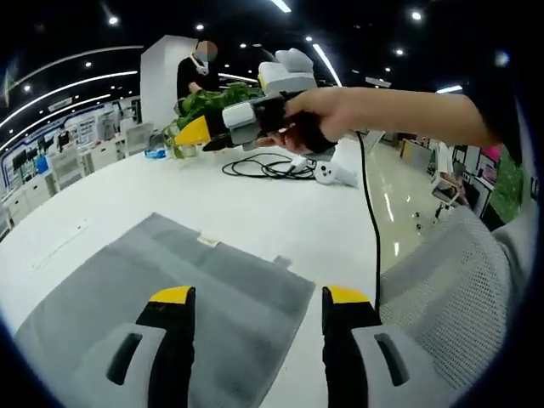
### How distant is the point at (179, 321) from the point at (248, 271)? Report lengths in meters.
~0.177 m

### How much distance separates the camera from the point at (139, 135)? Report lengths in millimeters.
~2023 mm

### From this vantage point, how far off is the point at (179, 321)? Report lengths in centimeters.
~6.4 cm

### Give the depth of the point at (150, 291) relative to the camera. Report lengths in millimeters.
~186 mm

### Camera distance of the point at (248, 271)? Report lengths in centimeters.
~23.7 cm

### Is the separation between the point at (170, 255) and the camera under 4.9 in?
no

